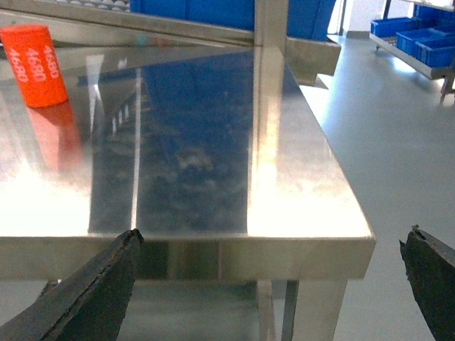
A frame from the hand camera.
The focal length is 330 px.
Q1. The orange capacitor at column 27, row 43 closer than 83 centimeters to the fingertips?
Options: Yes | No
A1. Yes

